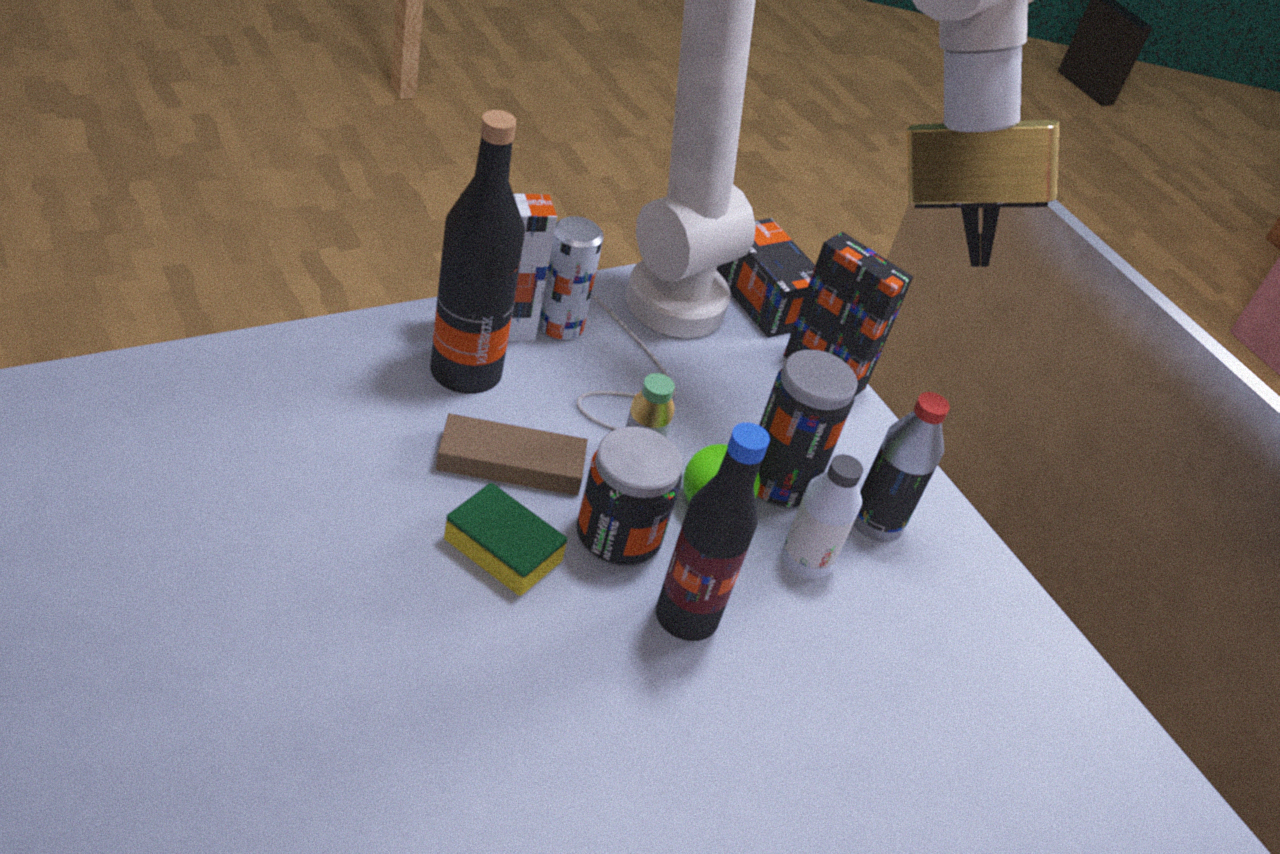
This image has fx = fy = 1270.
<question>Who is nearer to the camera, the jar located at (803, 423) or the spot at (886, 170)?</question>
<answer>The jar located at (803, 423).</answer>
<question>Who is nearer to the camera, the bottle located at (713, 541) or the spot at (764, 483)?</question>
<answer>The bottle located at (713, 541).</answer>
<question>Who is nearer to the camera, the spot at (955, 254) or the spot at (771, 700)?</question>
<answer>The spot at (771, 700).</answer>
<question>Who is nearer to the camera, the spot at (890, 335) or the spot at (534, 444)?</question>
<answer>The spot at (534, 444).</answer>
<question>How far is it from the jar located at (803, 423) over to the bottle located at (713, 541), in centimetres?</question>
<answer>20 centimetres.</answer>
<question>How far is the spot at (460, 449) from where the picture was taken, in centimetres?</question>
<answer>121 centimetres.</answer>
